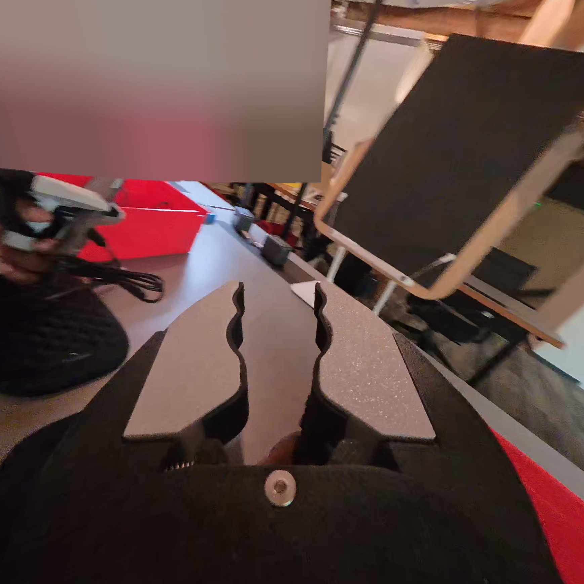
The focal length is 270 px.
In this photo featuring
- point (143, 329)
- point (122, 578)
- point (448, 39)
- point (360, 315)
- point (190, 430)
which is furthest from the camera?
point (448, 39)

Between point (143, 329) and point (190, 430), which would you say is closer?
point (190, 430)

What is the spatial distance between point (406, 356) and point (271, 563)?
6.3 centimetres

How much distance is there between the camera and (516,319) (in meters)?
1.441

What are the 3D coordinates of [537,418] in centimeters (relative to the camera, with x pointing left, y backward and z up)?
(-204.1, -232.5, -106.5)

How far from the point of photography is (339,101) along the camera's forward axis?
1588 mm

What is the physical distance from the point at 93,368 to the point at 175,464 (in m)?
0.277

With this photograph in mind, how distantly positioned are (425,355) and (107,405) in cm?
73.5

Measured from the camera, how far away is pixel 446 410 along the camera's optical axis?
7.0 cm

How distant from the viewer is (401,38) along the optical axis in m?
4.236

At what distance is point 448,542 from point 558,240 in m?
6.639

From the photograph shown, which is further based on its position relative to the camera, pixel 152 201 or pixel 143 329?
pixel 152 201

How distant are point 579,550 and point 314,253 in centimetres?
252.3

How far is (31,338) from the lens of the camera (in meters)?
0.259

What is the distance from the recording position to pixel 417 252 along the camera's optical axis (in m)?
0.542

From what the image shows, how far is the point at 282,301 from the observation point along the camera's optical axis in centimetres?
59.3

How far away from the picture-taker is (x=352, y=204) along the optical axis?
618 mm

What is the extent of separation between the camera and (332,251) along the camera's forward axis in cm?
377.0

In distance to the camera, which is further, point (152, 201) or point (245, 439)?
point (152, 201)

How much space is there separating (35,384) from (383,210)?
60.5 cm

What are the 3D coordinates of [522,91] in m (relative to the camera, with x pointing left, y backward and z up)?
(-0.399, -0.505, 0.347)

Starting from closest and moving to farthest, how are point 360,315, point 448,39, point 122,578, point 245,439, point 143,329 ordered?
point 122,578 → point 360,315 → point 245,439 → point 143,329 → point 448,39

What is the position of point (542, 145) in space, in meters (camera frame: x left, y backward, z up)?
(-0.412, -0.477, 0.240)
